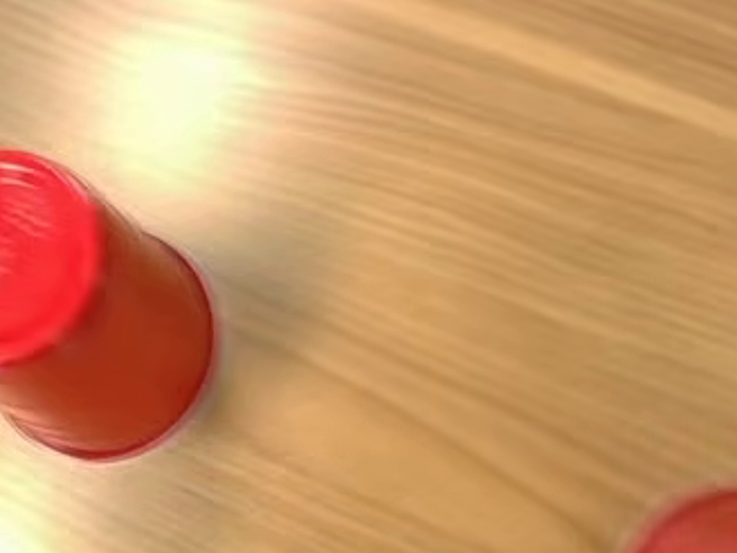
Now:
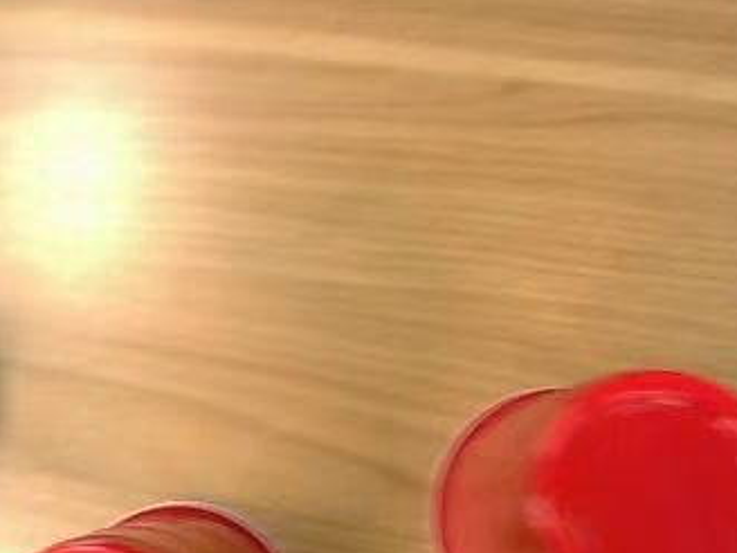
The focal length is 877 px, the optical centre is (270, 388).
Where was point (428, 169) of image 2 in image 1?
[685, 232]
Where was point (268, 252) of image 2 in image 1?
[505, 277]
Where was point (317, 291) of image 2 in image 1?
[546, 328]
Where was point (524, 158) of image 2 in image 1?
out of view
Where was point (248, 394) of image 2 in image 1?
[454, 415]
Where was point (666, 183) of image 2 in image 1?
out of view
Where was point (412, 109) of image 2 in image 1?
[683, 165]
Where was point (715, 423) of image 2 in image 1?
out of view
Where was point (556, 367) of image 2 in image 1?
out of view
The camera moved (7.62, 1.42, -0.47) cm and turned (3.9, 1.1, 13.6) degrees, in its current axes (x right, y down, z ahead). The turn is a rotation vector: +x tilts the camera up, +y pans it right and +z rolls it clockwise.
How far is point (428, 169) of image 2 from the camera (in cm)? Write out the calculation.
In image 1: (685, 232)
Lens distortion: small
Corrected for the turn = (685, 232) rotated by (-3.9, -1.1, -13.6) degrees = (619, 205)
Parallax in x = 619 - 428 = 191 px
Pixels from centre = 619 - 270 = 349 px
Depth = (focal length * move right - pixels from centre * move ahead) / parallax = (877 * 7.62 - 349 * (-0.47)) / 191 = (6682.74 - (-164.03)) / 191 = 6846.77 / 191 = 35.8 cm
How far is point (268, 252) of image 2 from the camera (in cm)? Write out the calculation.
In image 1: (505, 277)
Lens distortion: small
Corrected for the turn = (505, 277) rotated by (-3.9, -1.1, -13.6) degrees = (460, 288)
Parallax in x = 460 - 268 = 192 px
Pixels from centre = 460 - 270 = 190 px
Depth = (focal length * move right - pixels from centre * move ahead) / parallax = (877 * 7.62 - 190 * (-0.47)) / 192 = (6682.74 - (-89.3)) / 192 = 6772.04 / 192 = 35.3 cm
